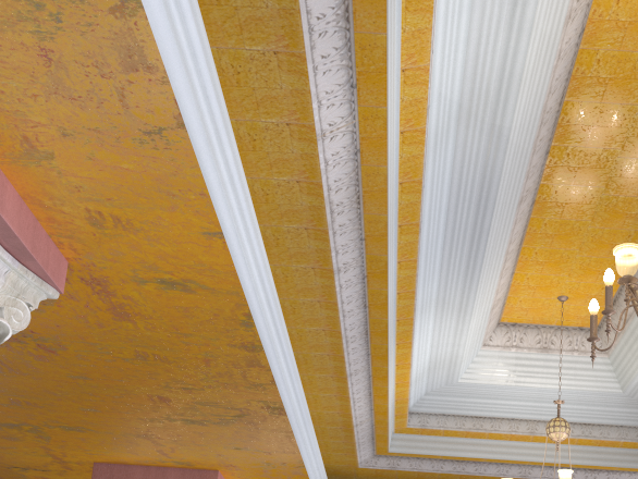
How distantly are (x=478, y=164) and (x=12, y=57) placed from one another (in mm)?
3038

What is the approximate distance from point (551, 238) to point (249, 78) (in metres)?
3.80

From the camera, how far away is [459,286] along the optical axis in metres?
6.93

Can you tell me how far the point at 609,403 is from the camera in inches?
345

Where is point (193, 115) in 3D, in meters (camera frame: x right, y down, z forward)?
(-0.40, -0.38, 3.32)

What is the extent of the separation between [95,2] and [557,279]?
5580 mm

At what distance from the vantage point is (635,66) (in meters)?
5.47

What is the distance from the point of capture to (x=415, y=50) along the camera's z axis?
424cm

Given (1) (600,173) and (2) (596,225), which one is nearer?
(1) (600,173)

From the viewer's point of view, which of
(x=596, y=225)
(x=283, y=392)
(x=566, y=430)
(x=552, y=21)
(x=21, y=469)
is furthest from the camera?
(x=21, y=469)

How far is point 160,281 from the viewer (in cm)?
442

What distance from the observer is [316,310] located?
19.4ft

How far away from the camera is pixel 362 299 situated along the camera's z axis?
5913mm

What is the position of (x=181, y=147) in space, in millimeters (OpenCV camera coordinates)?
(-465, -291, 3443)

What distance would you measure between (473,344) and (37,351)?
4.03m

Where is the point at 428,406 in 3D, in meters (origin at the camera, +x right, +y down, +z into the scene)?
(1.06, 1.58, 9.01)

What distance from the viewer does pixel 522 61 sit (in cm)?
478

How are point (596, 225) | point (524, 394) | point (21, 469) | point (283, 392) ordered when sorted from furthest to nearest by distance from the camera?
point (524, 394)
point (21, 469)
point (596, 225)
point (283, 392)

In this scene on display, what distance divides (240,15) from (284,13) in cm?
16

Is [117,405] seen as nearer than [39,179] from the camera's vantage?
No

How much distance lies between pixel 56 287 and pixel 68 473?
4462 millimetres

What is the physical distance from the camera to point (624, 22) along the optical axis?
5.20 m
